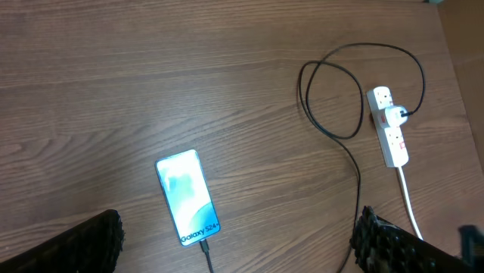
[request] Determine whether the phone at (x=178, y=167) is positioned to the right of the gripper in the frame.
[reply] no
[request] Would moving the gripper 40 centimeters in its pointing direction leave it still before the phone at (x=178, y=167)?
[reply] no
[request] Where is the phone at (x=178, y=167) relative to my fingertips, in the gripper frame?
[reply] left: 11.5 centimeters / down: 17.1 centimeters / forward: 30.1 centimeters
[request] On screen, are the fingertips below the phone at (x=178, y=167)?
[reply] yes
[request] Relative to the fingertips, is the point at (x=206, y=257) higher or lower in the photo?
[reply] lower
